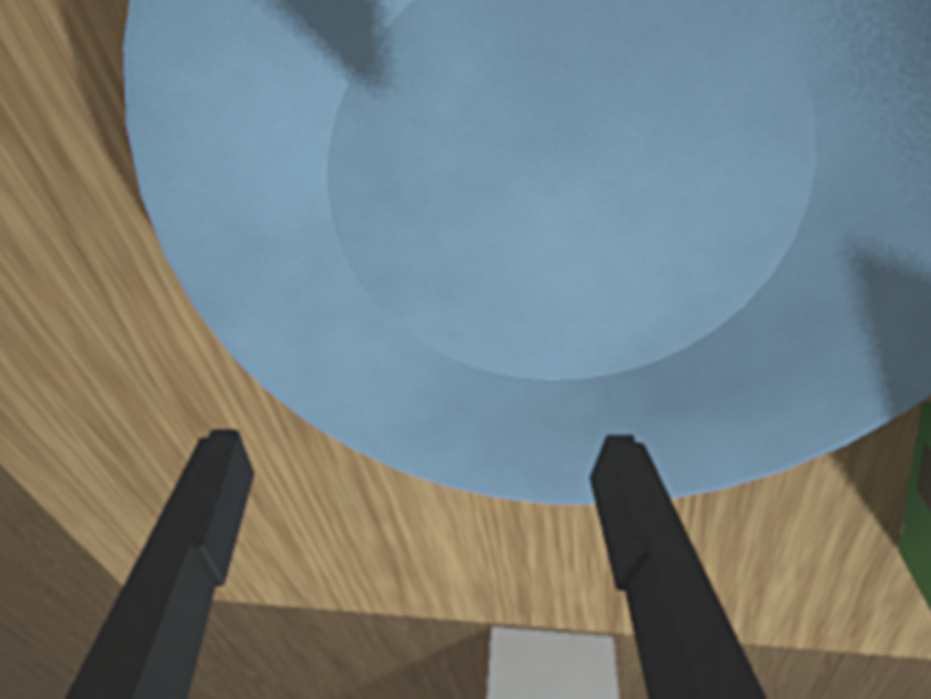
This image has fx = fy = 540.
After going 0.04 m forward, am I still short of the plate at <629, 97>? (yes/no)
Yes
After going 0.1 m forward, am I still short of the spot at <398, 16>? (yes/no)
No
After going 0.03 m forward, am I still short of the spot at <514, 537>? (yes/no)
Yes
